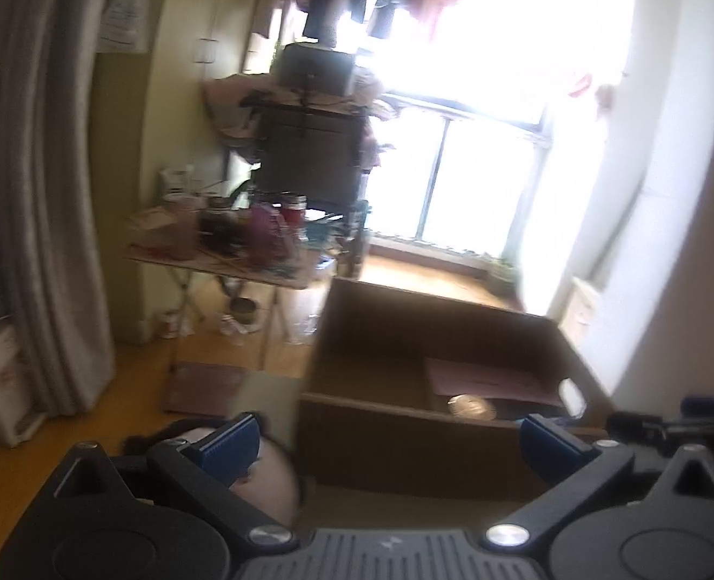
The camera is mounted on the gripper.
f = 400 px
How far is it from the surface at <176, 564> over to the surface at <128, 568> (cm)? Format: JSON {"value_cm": 1}
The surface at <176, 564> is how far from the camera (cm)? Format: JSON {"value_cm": 5}
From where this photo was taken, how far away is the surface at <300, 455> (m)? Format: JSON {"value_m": 0.33}
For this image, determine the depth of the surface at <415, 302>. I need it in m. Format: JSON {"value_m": 0.55}
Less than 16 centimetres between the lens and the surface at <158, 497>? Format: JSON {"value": true}
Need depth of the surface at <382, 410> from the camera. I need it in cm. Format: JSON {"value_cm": 31}
